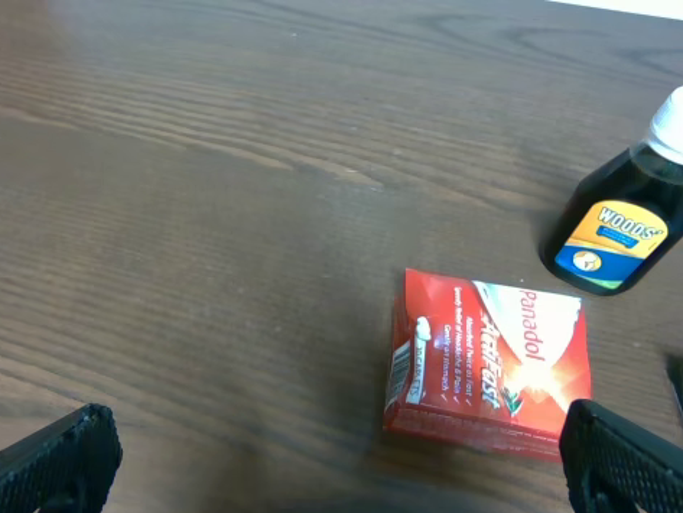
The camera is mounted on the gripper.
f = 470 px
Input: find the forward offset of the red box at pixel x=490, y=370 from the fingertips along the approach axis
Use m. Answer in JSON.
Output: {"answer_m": 0.08}
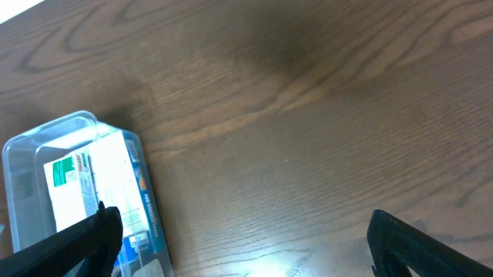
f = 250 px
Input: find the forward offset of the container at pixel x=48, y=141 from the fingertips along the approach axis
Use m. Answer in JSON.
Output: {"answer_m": 0.22}
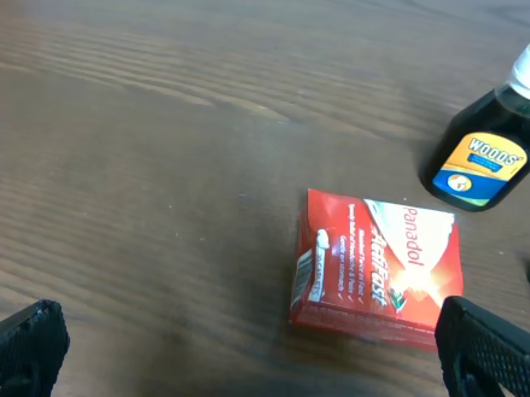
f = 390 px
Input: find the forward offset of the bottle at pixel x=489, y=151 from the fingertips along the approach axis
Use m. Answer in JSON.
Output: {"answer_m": 0.14}
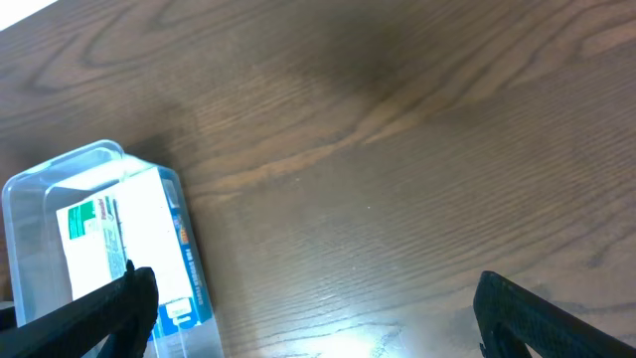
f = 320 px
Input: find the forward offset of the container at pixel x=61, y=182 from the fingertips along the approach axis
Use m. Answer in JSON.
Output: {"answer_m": 0.21}
